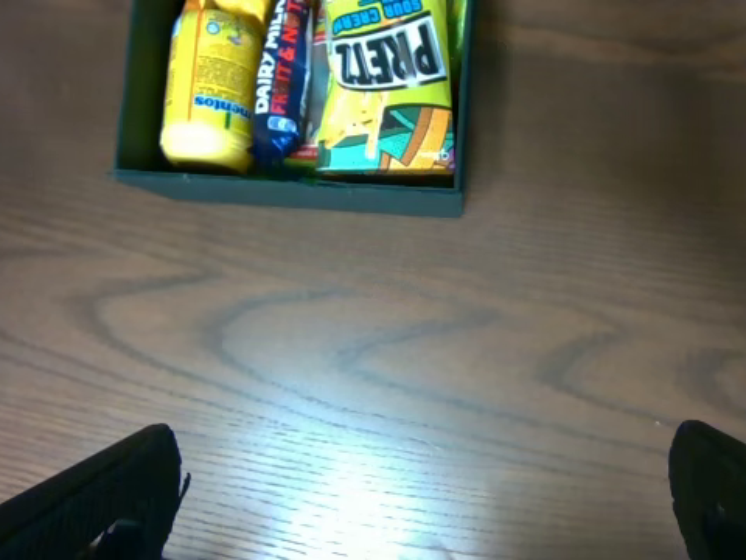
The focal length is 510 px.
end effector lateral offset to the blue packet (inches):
3.2 left
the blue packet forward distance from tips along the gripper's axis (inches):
10.2
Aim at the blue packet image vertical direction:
up
